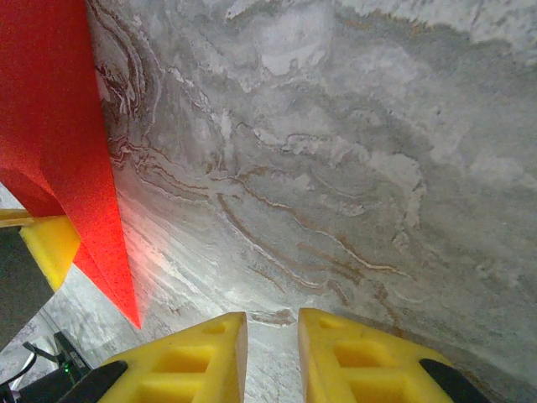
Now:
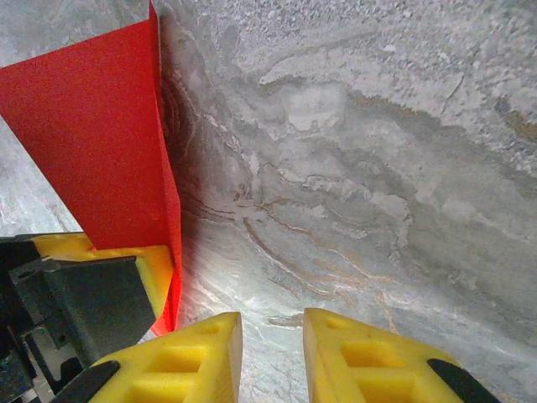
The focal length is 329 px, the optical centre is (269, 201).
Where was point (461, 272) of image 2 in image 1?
[497, 261]
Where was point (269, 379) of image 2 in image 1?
[256, 381]
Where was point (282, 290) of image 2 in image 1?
[264, 281]
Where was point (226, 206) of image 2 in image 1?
[199, 180]
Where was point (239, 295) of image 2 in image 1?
[219, 285]
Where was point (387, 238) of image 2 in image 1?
[391, 215]
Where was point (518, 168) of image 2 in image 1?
out of view
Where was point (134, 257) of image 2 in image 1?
moved
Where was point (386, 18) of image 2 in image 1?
out of view
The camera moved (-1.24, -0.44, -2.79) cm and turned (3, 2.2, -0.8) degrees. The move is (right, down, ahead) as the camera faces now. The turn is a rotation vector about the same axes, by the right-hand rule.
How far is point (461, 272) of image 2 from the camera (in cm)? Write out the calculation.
In image 1: (497, 261)
Lens distortion: small
With the camera's turn undone = (497, 261) rotated by (-3, -2.2, 0.8) degrees = (480, 280)
Parallax in x = 480 - 461 = 19 px
Pixels from centre = 480 - 269 = 211 px
Depth = (focal length * move right - pixels from centre * move ahead) / parallax = (329 * (-1.24) - 211 * (-2.79)) / 19 = (-407.96 - (-588.69)) / 19 = 180.73 / 19 = 9.5 cm
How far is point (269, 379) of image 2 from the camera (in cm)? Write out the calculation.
In image 1: (256, 381)
Lens distortion: small
With the camera's turn undone = (256, 381) rotated by (-3, -2.2, 0.8) degrees = (240, 404)
Parallax in x = 240 - 269 = -29 px
Pixels from centre = 240 - 269 = -29 px
Depth = (focal length * move right - pixels from centre * move ahead) / parallax = (329 * (-1.24) - (-29) * (-2.79)) / (-29) = (-407.96 - 80.91) / (-29) = -488.87 / (-29) = 16.9 cm
